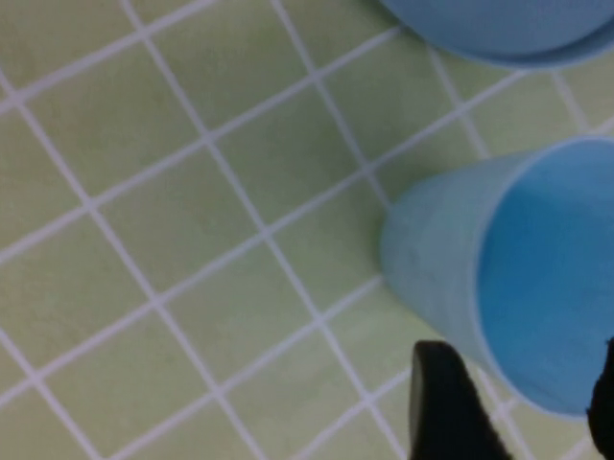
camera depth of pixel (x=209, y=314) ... 0.226m
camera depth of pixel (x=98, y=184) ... 0.212m
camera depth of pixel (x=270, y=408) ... 0.235m
